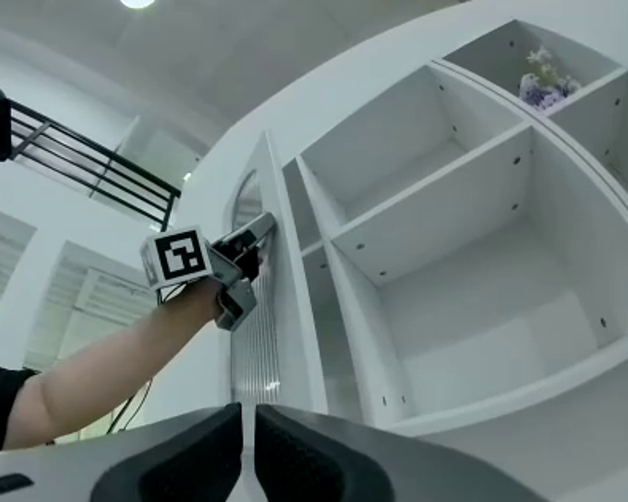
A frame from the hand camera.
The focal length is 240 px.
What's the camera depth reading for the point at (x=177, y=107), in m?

3.4 m.

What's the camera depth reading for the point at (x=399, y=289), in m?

0.6 m.

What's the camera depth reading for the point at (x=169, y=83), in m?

3.6 m.

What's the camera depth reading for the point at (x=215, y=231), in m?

1.4 m.

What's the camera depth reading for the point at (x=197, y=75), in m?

3.7 m.

